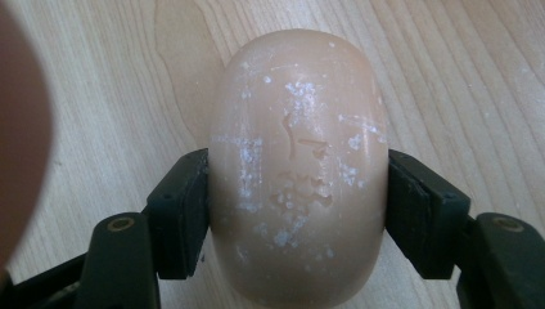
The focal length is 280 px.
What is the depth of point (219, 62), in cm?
10.6
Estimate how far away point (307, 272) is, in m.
0.073
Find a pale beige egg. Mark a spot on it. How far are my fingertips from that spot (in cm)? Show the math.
Where the fingertips would meet: pixel (294, 170), depth ≈ 11.2 cm
Pale beige egg: pixel (297, 155), depth ≈ 7.2 cm
Ahead = object depth - fingertip depth = 7.2 - 11.2 = -4.0 cm
Right of the fingertips ≈ -0.2 cm
Down from the fingertips ≈ -0.6 cm
Total distance = √(ahead² + right² + down²) = √((-4.0)² + (-0.2)² + (-0.6)²) = 4.0 cm
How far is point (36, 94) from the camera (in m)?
0.106
